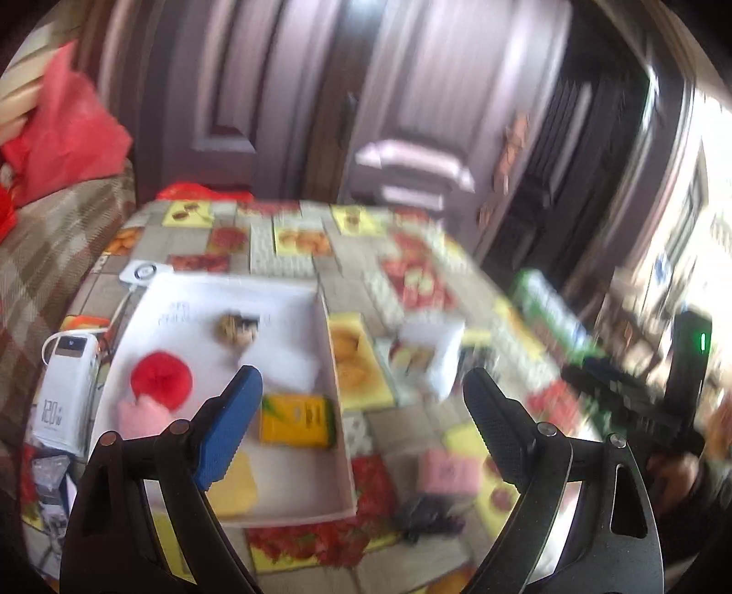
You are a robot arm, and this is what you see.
The surface at (237, 139) sits deeper in the scene than the surface at (313, 428), by 46.7 cm.
The surface at (495, 279) sits deeper in the scene than the surface at (205, 360), by 170.4 cm.
The surface at (139, 183) sits deeper in the scene than the surface at (352, 523), by 35.9 cm.
